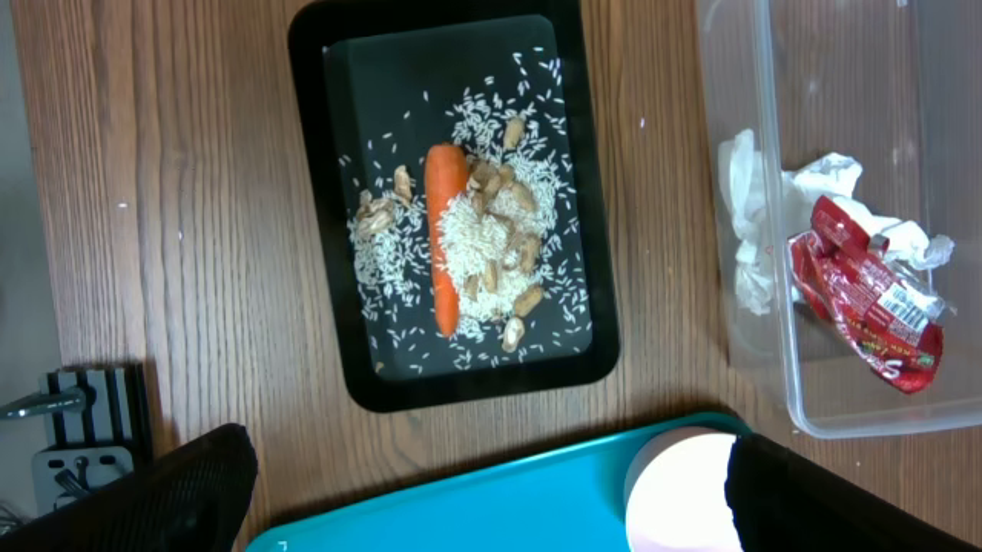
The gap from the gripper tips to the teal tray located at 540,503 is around thirty-two centimetres.
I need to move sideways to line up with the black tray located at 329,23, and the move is eleven centimetres left.
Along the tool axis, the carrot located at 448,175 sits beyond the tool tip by twenty-five centimetres.
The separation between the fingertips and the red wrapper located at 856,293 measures thirty-one centimetres.
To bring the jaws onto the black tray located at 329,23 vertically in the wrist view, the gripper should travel eight centimetres up.
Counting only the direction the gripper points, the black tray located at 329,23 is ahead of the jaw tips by thirty-one centimetres.
